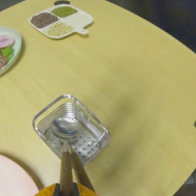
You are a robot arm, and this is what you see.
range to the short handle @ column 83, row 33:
46.6cm
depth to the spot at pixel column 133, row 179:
30.2cm
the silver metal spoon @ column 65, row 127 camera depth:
31.4cm
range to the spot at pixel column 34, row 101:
35.9cm
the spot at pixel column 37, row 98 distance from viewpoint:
36.4cm
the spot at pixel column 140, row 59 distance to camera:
46.1cm
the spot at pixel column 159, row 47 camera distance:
49.8cm
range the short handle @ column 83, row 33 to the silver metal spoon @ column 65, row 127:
31.1cm
